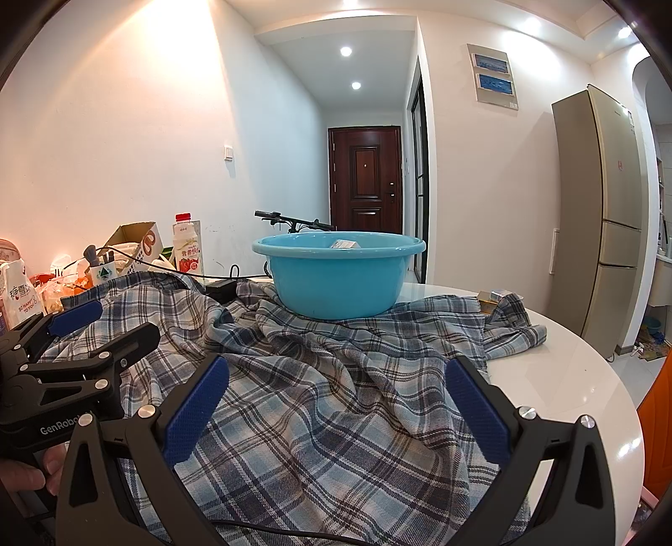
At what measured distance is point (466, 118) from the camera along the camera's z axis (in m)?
1.23

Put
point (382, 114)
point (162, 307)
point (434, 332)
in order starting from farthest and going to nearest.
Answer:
1. point (382, 114)
2. point (162, 307)
3. point (434, 332)

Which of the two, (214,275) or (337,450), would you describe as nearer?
(337,450)

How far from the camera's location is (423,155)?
2243mm

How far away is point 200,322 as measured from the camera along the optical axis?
14.61 inches

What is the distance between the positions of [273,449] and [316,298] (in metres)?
0.23

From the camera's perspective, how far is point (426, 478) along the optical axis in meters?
0.14

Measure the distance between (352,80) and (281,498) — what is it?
11.348ft

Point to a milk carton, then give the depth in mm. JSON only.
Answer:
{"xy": [189, 250], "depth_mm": 556}

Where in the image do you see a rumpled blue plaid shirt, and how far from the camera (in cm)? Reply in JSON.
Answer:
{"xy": [328, 399], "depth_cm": 23.7}

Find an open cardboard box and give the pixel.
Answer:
(140, 238)

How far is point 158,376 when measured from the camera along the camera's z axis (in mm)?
252

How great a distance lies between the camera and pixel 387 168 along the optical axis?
383.8cm

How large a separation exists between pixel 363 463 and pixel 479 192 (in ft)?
5.39

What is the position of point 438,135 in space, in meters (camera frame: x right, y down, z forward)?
(0.636, -0.897, 1.314)

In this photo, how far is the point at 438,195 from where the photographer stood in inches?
56.53

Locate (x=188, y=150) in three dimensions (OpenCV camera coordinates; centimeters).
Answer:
(-73.6, -65.6, 102.2)

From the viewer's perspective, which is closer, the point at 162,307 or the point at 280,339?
the point at 280,339

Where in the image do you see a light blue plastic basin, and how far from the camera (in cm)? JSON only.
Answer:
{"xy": [337, 277], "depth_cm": 35.3}

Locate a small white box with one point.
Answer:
(345, 244)

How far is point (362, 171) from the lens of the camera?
3938mm

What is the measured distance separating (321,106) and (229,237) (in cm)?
300.4

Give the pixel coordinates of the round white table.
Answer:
(567, 378)
